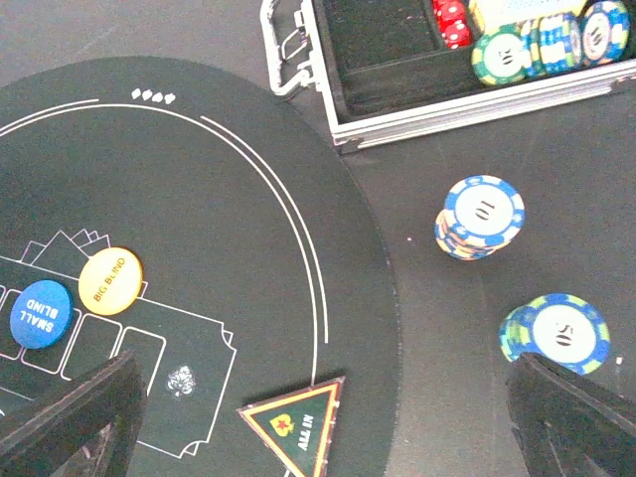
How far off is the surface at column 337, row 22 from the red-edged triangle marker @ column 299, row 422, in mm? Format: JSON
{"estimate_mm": 290}

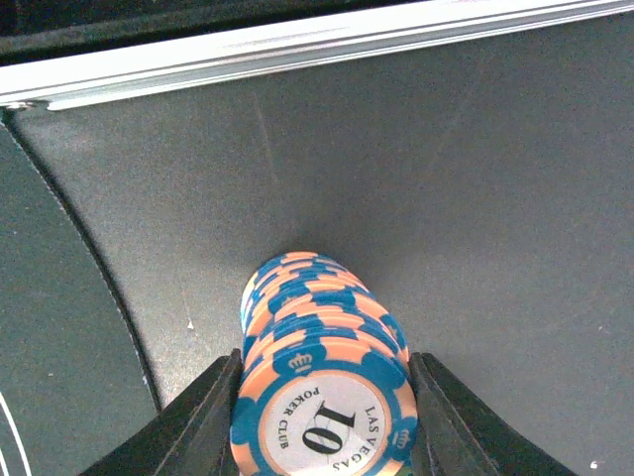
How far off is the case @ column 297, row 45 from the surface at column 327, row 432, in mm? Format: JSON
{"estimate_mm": 84}

